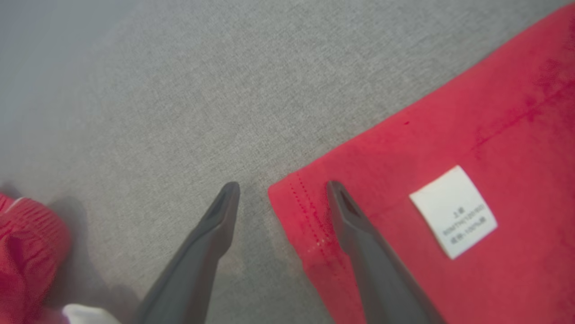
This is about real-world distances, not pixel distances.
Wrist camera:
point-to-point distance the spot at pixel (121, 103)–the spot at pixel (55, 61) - 12.1 centimeters
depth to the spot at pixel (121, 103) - 15.5 centimeters
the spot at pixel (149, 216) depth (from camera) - 12.7 centimeters
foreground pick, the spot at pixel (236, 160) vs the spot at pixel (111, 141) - the spot at pixel (236, 160)
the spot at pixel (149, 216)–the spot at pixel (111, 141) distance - 6.3 centimeters
